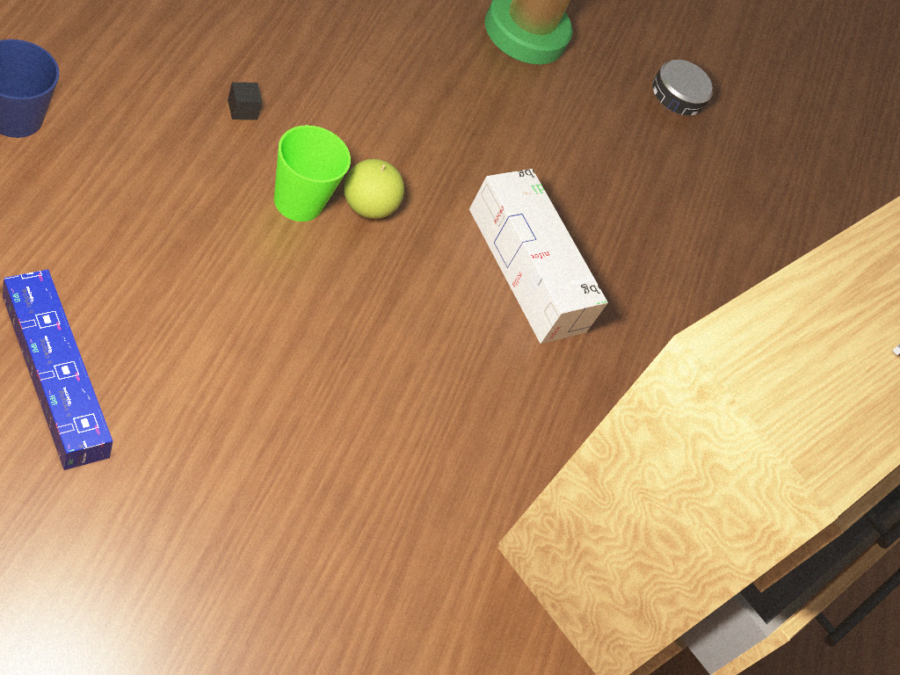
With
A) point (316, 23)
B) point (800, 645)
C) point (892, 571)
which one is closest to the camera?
point (800, 645)

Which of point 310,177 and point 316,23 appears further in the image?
point 316,23

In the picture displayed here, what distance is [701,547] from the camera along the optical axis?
1065mm

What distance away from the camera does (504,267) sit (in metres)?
1.519

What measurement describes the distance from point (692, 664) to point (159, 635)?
55.7 centimetres

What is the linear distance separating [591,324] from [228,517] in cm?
51.2

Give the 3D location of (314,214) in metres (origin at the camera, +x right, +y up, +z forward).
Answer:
(-0.161, 0.146, 1.464)

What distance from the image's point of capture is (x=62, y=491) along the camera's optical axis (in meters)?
1.199

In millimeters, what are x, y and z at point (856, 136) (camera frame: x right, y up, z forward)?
(626, 309, 1901)

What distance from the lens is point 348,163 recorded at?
142.2 centimetres

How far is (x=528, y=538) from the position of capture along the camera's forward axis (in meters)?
1.263

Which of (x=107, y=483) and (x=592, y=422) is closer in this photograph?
(x=107, y=483)

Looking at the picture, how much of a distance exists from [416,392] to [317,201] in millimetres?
252

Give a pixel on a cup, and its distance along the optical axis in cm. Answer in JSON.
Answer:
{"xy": [312, 163], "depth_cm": 147.4}

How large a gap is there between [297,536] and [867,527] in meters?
0.587

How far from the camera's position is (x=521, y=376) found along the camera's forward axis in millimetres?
1449

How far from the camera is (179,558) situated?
3.935 ft

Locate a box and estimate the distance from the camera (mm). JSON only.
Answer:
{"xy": [537, 256], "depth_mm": 1467}

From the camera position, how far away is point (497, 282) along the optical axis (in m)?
1.516
